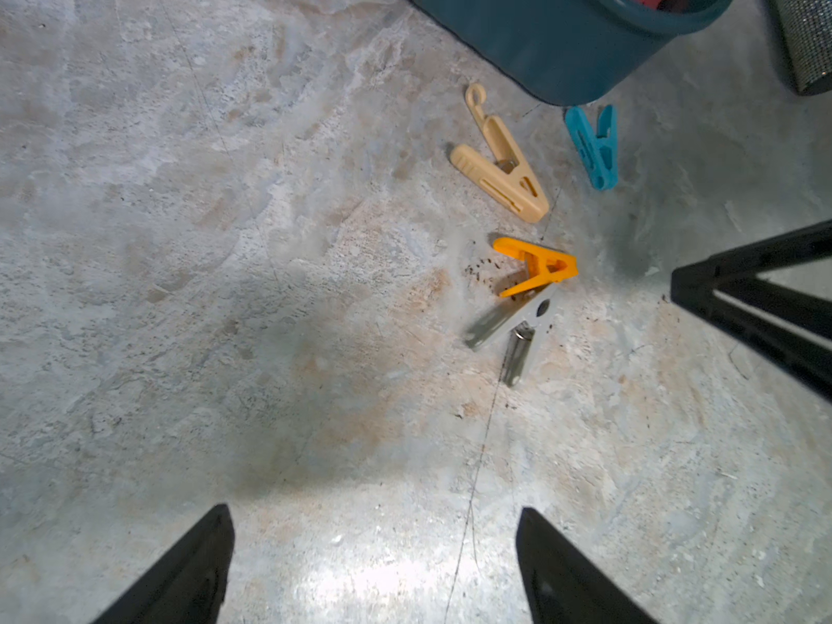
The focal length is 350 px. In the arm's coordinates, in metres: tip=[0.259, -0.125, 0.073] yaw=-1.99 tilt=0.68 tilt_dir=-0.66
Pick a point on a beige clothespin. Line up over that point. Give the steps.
Beige clothespin: pixel (507, 178)
Going straight down, the gripper lands at: (347, 464)
Error right in the picture ≈ 0.081 m
Error up in the picture ≈ 0.131 m
Picture right, in the arm's axes = (cos(yaw), sin(yaw)) = (cos(-1.99), sin(-1.99)) = (-0.407, -0.913)
Picture up, in the arm's axes = (-sin(yaw), cos(yaw)) = (0.913, -0.407)
Move = error right · picture right + error up · picture up = 0.081 · (-0.407, -0.913) + 0.131 · (0.913, -0.407) = (0.087, -0.127) m
New position = tip + move = (0.259, -0.125) + (0.087, -0.127) = (0.346, -0.252) m
Distance to move = √(0.087² + (-0.127)²) = 0.154 m
Lined up before the move (within 0.02 m)? 0.154 ≥ 0.02, so no
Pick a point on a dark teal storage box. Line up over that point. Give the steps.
Dark teal storage box: pixel (566, 46)
Going straight down, the gripper lands at: (347, 464)
Error right in the picture ≈ 0.101 m
Error up in the picture ≈ 0.185 m
Picture right, in the arm's axes = (cos(yaw), sin(yaw)) = (cos(-1.99), sin(-1.99)) = (-0.407, -0.913)
Picture up, in the arm's axes = (-sin(yaw), cos(yaw)) = (0.913, -0.407)
Move = error right · picture right + error up · picture up = 0.101 · (-0.407, -0.913) + 0.185 · (0.913, -0.407) = (0.128, -0.168) m
New position = tip + move = (0.259, -0.125) + (0.128, -0.168) = (0.387, -0.293) m
Distance to move = √(0.128² + (-0.168)²) = 0.211 m
Lined up before the move (within 0.02 m)? 0.211 ≥ 0.02, so no
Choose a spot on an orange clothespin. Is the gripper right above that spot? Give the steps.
Orange clothespin: pixel (552, 267)
Going straight down, the gripper lands at: (347, 464)
Error right in the picture ≈ 0.113 m
Error up in the picture ≈ 0.092 m
Picture right, in the arm's axes = (cos(yaw), sin(yaw)) = (cos(-1.99), sin(-1.99)) = (-0.407, -0.913)
Picture up, in the arm's axes = (-sin(yaw), cos(yaw)) = (0.913, -0.407)
Move = error right · picture right + error up · picture up = 0.113 · (-0.407, -0.913) + 0.092 · (0.913, -0.407) = (0.038, -0.141) m
New position = tip + move = (0.259, -0.125) + (0.038, -0.141) = (0.297, -0.266) m
Distance to move = √(0.038² + (-0.141)²) = 0.146 m
Lined up (within 0.02 m)? 0.146 ≥ 0.02, so no
